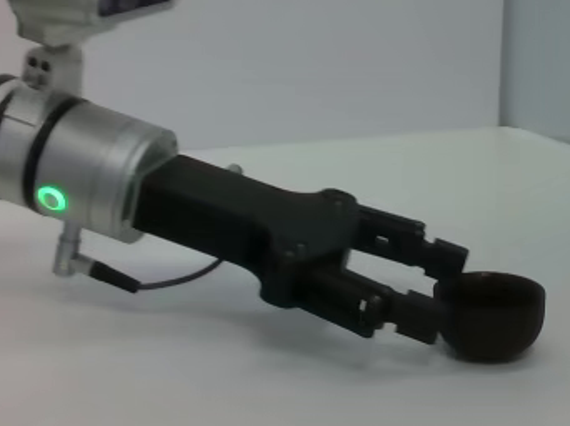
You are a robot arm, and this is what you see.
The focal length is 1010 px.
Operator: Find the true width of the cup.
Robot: 4.6 cm.
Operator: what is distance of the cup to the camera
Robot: 43.8 cm.
